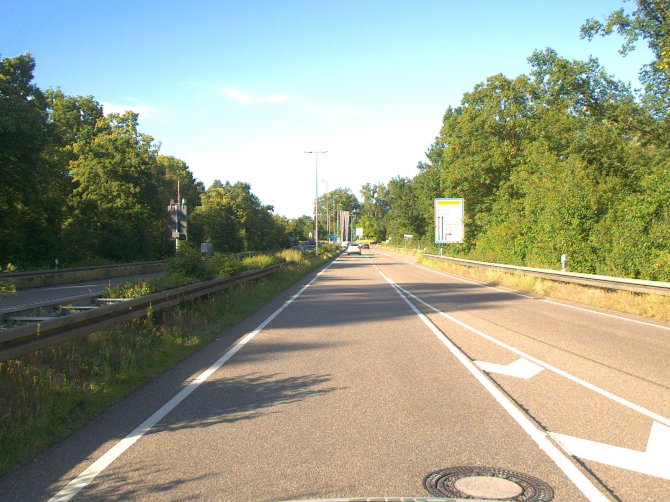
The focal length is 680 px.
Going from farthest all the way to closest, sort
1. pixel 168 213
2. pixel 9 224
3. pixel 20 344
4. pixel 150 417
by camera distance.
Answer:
pixel 168 213 → pixel 9 224 → pixel 20 344 → pixel 150 417

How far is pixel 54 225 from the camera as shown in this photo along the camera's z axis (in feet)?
145

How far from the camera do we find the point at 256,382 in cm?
784

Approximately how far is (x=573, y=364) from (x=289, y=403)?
439cm

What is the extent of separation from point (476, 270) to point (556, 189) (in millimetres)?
5447

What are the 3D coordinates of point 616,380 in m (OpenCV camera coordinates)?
(3.38, 1.49, 7.99)

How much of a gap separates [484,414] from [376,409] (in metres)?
1.04

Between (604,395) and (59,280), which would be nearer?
(604,395)

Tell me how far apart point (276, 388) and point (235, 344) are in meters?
3.40

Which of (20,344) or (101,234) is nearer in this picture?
(20,344)

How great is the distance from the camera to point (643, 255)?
76.7 ft

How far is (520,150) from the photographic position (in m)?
53.5

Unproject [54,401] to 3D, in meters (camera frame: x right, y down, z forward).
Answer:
(-2.53, 1.30, 6.25)

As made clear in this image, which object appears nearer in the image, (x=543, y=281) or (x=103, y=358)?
(x=103, y=358)

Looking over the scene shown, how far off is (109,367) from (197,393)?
124 cm

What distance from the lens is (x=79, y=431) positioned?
5864 mm

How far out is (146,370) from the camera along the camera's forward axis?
335 inches

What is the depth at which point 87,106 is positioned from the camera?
75055 millimetres

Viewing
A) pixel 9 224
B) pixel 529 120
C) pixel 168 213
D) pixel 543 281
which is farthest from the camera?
pixel 168 213

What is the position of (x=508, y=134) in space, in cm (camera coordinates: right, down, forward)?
(1282, -822, 4923)

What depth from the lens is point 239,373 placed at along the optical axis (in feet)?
27.5

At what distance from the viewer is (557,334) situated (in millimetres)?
12292

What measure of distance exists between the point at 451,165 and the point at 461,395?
1738 inches
